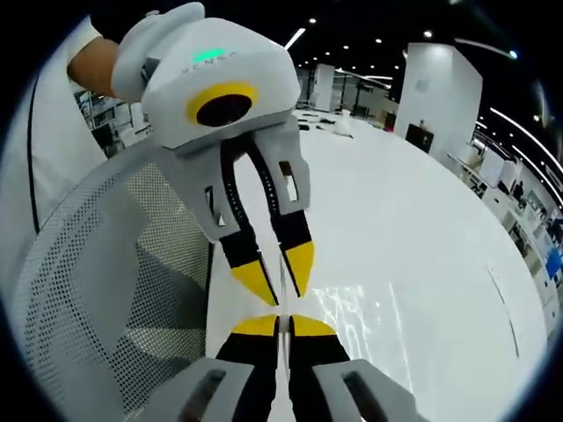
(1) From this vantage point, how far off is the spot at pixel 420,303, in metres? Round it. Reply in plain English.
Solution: 0.19 m from the camera.
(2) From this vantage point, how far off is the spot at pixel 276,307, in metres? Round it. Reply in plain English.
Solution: 0.19 m from the camera.
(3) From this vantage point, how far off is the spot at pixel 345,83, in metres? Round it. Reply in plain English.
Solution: 3.85 m from the camera.
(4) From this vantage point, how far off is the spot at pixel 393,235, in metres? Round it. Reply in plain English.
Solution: 0.28 m from the camera.
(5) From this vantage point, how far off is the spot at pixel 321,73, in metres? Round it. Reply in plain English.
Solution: 3.85 m from the camera.
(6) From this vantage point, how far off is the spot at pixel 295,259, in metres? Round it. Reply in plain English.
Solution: 0.13 m from the camera.
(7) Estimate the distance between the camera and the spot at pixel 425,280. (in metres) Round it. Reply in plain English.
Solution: Its depth is about 0.21 m.
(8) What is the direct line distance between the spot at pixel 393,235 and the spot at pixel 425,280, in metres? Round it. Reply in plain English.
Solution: Roughly 0.10 m.
